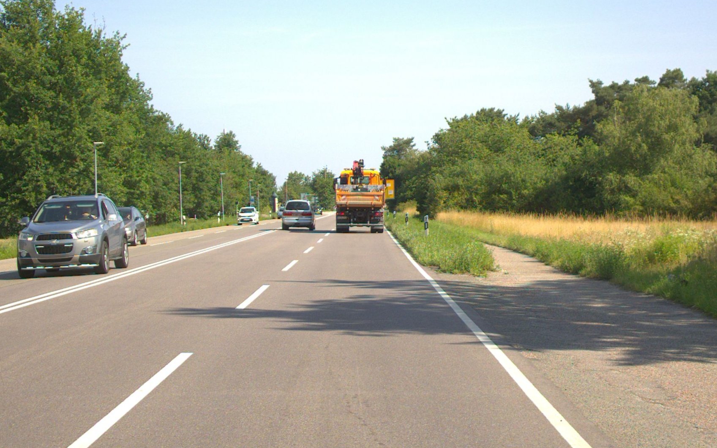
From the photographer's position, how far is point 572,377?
1304 centimetres

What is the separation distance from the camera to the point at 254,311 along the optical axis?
20.0 meters

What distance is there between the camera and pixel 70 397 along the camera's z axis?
11.3 meters

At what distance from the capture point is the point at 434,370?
13.2 meters

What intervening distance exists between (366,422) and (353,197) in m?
63.1

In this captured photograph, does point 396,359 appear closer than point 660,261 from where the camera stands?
Yes

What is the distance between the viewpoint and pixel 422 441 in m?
9.29

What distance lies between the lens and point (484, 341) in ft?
52.8

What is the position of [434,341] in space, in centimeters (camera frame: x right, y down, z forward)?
(85, 129, 1605)

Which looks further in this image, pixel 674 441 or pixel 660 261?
pixel 660 261

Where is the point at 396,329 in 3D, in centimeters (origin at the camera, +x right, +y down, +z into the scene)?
(46, 126, 1748)

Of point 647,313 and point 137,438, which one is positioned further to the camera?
point 647,313

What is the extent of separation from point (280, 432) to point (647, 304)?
13805 mm

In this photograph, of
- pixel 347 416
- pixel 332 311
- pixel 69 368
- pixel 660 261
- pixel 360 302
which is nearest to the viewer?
pixel 347 416

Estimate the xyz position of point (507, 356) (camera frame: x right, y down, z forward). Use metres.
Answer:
(1.49, 1.32, 14.49)

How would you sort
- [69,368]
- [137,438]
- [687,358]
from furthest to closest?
[687,358]
[69,368]
[137,438]

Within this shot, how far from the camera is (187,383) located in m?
12.2

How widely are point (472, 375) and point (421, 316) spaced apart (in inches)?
252

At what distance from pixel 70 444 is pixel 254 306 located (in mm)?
11668

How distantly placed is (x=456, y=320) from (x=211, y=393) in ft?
25.0

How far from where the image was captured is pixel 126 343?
15.5 meters

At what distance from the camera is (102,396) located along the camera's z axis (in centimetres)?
1124

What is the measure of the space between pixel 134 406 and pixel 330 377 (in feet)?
7.94
